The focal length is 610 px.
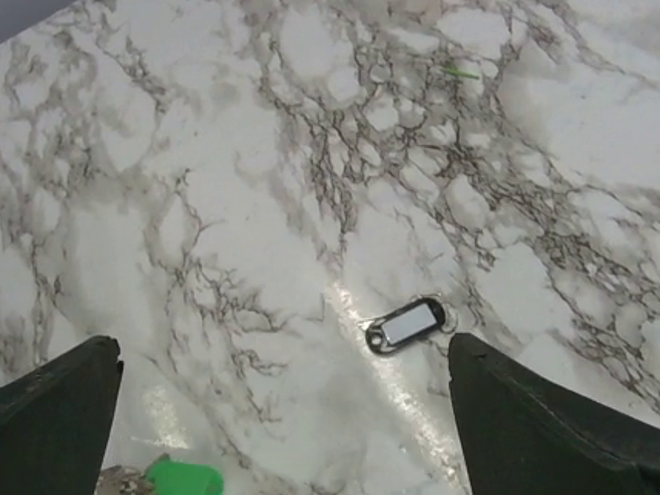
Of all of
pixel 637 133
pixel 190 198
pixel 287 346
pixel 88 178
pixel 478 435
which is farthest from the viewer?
pixel 88 178

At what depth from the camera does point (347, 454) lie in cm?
32.9

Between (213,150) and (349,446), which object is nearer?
(349,446)

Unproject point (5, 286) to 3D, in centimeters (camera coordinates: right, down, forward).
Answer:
(-23.4, 2.8, 42.5)

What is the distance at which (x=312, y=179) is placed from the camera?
0.417 metres

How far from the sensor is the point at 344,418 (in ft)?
1.109

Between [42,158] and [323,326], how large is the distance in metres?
0.278

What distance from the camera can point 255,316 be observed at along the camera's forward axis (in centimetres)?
37.7

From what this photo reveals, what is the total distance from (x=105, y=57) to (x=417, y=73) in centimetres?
26.8

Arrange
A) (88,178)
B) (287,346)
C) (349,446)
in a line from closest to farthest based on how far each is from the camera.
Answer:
(349,446) → (287,346) → (88,178)

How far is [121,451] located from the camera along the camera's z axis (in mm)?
352

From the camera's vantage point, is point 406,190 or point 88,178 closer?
point 406,190

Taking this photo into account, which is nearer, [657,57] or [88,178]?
[657,57]

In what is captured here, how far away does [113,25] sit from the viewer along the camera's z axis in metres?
0.533

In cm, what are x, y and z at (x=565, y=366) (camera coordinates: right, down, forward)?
(12.7, 6.4, 33.0)

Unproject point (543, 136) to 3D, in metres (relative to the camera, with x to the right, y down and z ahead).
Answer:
(0.138, -0.072, 0.399)

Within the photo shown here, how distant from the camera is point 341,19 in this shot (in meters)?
0.482

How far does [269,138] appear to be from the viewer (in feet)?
1.447

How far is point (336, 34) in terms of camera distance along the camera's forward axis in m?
0.476

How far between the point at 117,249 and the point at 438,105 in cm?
24.5

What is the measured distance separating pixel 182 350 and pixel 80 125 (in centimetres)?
22.4

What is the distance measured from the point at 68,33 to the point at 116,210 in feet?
0.694

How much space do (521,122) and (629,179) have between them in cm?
7.6
